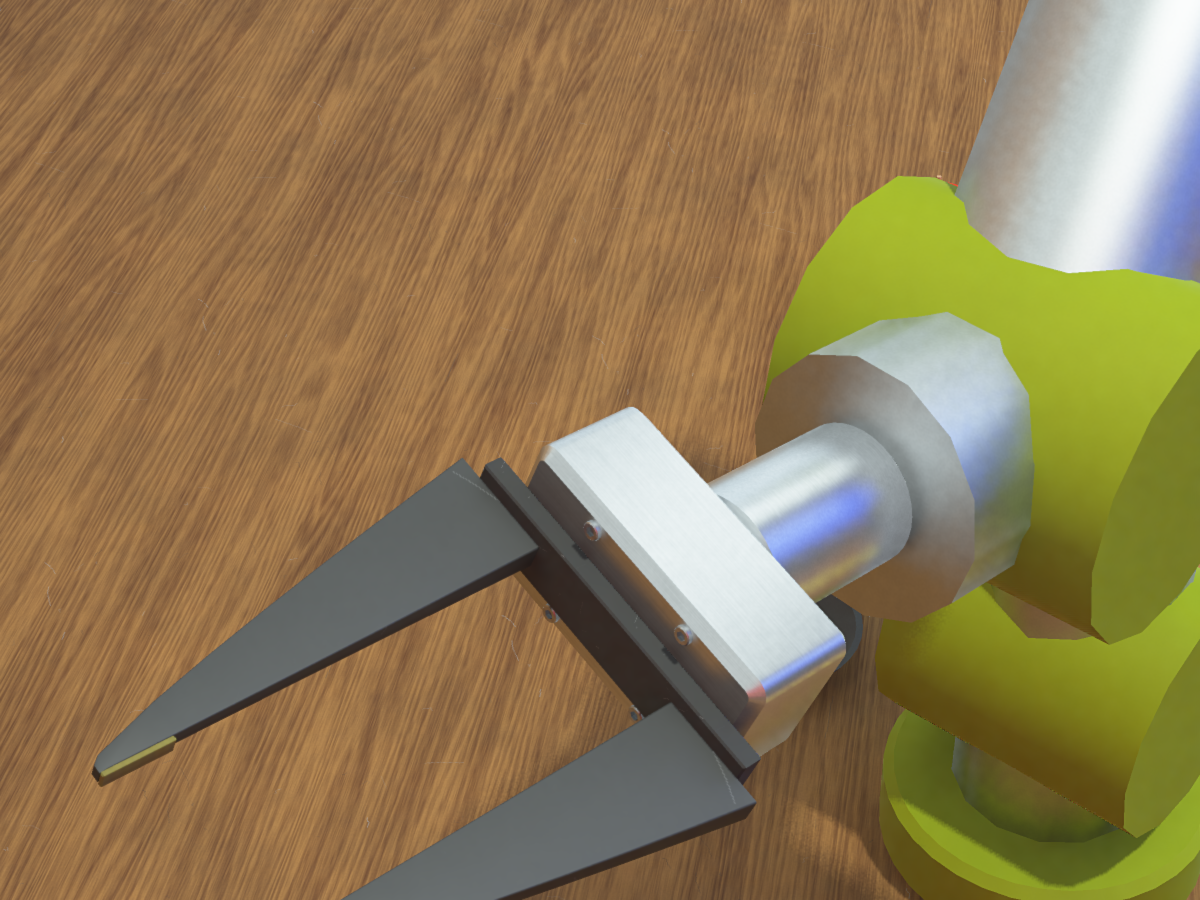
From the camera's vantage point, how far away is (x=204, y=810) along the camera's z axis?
89.5 centimetres

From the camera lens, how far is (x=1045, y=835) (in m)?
0.825

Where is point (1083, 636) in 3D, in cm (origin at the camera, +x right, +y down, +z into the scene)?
(17.3, 6.7, 76.3)

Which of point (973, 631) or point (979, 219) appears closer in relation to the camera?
point (979, 219)

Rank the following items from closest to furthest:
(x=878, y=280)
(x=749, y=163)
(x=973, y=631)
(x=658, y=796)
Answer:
(x=658, y=796) → (x=878, y=280) → (x=973, y=631) → (x=749, y=163)

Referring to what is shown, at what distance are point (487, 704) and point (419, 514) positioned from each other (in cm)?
43.8

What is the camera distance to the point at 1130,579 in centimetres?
58.0

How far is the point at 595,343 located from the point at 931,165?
26.9cm

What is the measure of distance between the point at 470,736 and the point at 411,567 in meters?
0.434

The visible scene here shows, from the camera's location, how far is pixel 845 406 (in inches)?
22.15

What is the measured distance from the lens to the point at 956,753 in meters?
0.848

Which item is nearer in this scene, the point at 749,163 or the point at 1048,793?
the point at 1048,793

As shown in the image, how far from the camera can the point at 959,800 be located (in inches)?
33.27

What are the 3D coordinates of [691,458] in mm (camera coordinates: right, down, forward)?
(46, 4, 1072)

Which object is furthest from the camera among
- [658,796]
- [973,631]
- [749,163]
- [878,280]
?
[749,163]

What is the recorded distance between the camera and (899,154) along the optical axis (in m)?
1.298

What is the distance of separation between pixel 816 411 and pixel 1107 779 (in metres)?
0.259

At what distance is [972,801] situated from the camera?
0.841 m

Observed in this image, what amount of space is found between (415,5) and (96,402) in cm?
46.5

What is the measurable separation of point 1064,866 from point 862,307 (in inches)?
12.71

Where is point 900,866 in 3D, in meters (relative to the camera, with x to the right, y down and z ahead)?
(0.120, 0.167, 0.854)

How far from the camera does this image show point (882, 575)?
575 millimetres
